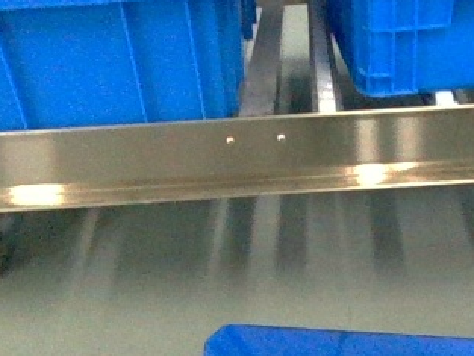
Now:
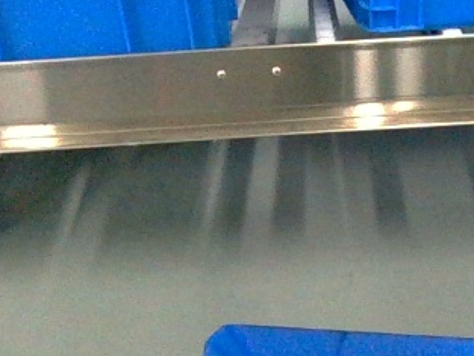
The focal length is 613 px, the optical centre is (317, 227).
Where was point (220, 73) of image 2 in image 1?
[229, 140]
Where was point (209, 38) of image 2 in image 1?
[219, 108]
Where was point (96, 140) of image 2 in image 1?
[114, 197]
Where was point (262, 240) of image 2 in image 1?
[266, 277]
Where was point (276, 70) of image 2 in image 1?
[281, 137]
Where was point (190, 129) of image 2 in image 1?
[201, 189]
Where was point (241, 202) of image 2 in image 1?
[246, 239]
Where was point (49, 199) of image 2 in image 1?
[63, 235]
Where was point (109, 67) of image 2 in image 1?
[128, 135]
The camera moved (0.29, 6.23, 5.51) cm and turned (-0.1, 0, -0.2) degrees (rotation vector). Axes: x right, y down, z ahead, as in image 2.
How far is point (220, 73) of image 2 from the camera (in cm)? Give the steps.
Match in image 1: (229, 140)
Lens distortion: small
Corrected for the turn = (229, 140) rotated by (0.1, 0, 0.2) degrees = (229, 139)
Disparity in y = 139 - 73 = 66 px
Pixels from centre = 139 - 227 = -88 px
Depth = (focal length * move down - pixels from centre * move ahead) / disparity = (613 * 6.23 - (-88) * 5.51) / 66 = (3818.99 - (-484.88)) / 66 = 4303.87 / 66 = 65.2 cm
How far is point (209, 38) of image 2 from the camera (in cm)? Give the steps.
Match in image 1: (219, 108)
Lens distortion: small
Corrected for the turn = (219, 108) rotated by (0.1, 0, 0.2) degrees = (219, 107)
Disparity in y = 107 - 38 = 69 px
Pixels from centre = 107 - 227 = -120 px
Depth = (focal length * move down - pixels from centre * move ahead) / disparity = (613 * 6.23 - (-120) * 5.51) / 69 = (3818.99 - (-661.2)) / 69 = 4480.19 / 69 = 64.9 cm
